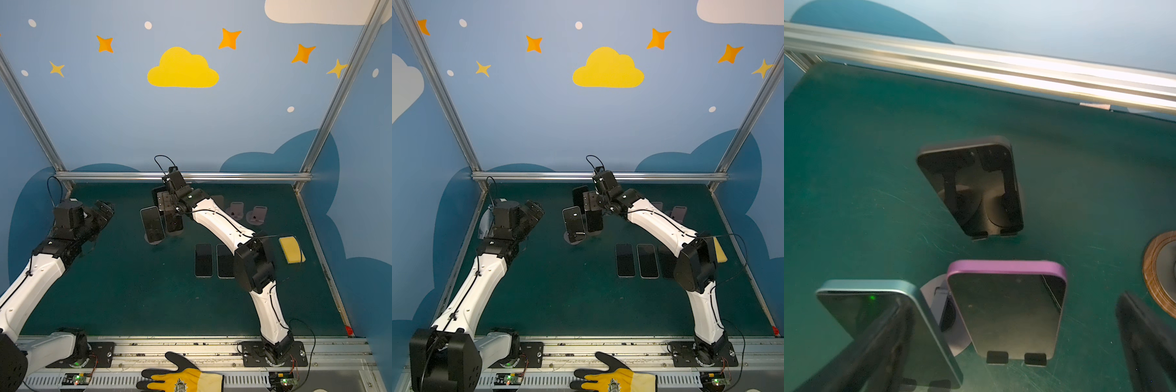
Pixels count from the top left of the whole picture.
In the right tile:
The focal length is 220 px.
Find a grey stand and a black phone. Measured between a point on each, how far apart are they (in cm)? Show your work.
Grey stand: pixel (932, 291), depth ~ 27.4 cm
Black phone: pixel (978, 190), depth ~ 19.3 cm
Gap across the image ~ 14.1 cm
Depth gap = 27.4 - 19.3 = 8.1 cm
Total distance = sqrt(gap across the image**2 + depth gap**2) = sqrt(14.1**2 + 8.1**2) = 16.3 cm
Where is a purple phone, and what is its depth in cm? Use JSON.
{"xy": [1006, 312], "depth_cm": 14.9}
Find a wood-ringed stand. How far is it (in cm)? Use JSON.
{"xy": [1151, 268], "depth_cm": 25.4}
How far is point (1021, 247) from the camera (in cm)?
28.5
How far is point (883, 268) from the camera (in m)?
0.291
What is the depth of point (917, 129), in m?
0.371
